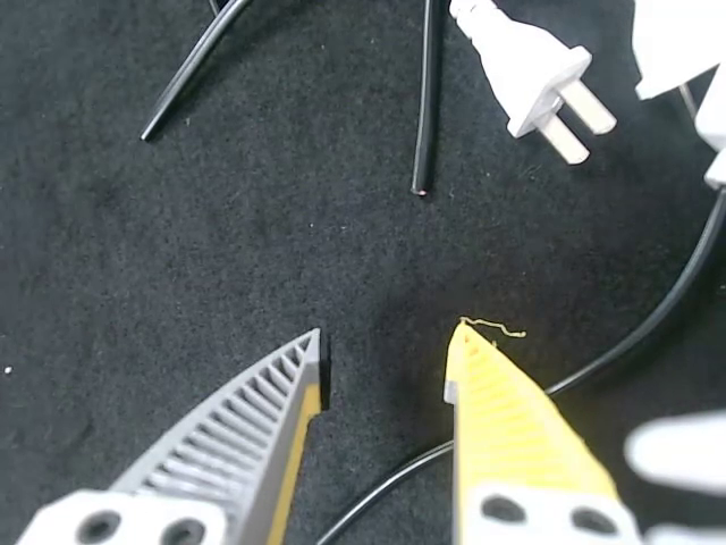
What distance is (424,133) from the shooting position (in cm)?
14.0

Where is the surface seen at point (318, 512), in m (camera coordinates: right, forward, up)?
(-0.009, 0.139, -0.066)

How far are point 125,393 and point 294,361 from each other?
0.238 ft

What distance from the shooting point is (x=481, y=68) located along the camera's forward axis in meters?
0.140

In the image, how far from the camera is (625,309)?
0.125 metres

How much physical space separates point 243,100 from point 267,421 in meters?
0.102

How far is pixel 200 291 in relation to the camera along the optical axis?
154 mm

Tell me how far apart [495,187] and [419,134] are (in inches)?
1.00

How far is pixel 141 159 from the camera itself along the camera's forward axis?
164 millimetres

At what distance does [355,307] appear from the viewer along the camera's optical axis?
142 millimetres

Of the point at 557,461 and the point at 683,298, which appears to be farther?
the point at 683,298

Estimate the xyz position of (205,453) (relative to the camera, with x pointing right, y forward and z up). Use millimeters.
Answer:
(-24, 87, -32)

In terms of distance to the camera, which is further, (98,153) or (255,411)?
(98,153)

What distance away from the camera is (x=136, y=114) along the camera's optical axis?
167mm

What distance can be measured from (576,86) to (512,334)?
0.060 meters

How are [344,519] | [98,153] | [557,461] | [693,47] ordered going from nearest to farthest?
[557,461]
[693,47]
[344,519]
[98,153]

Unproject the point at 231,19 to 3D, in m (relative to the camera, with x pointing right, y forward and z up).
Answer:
(-0.036, 0.158, 0.075)

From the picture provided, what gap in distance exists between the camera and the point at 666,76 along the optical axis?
116mm

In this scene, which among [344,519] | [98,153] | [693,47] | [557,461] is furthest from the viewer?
[98,153]

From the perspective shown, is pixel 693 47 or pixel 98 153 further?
pixel 98 153

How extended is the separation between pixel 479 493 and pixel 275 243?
0.093 meters

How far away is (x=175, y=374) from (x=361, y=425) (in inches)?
2.29

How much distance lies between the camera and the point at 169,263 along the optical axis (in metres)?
0.158
